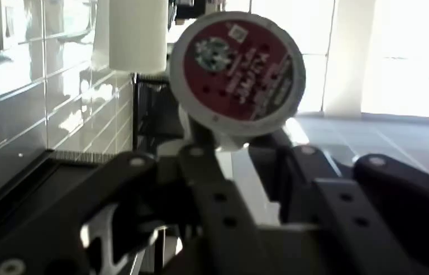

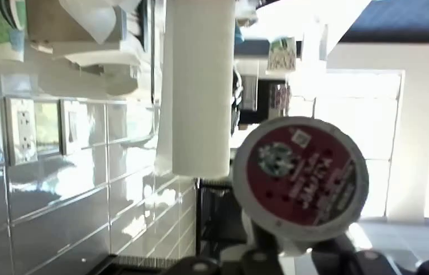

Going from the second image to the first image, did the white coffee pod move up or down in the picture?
Up
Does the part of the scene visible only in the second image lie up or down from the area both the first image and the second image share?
Up
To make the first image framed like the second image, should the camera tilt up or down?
Up
